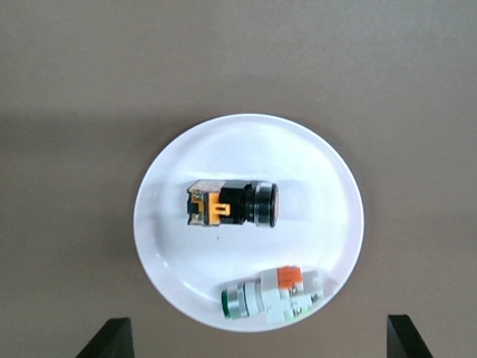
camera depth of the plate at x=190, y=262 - 36.3 centimeters
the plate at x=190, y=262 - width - 18.4 centimeters
